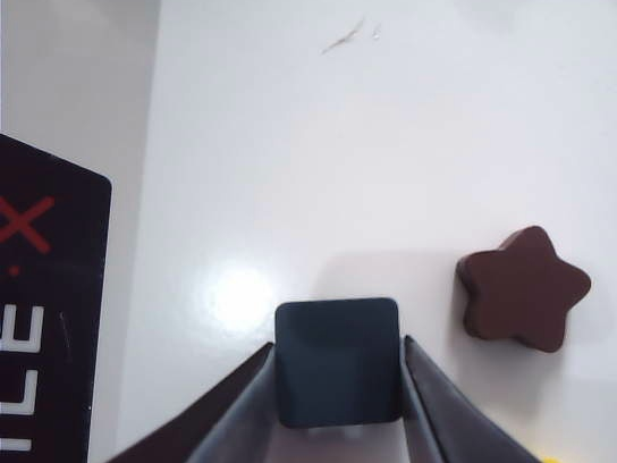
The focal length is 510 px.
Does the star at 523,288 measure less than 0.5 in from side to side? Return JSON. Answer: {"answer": false}
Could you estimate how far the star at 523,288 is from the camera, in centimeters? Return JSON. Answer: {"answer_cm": 13.4}
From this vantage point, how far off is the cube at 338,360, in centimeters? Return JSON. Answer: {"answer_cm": 12.8}
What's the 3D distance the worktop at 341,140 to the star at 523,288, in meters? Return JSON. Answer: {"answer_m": 0.064}
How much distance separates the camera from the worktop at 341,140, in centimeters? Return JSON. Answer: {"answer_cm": 14.6}
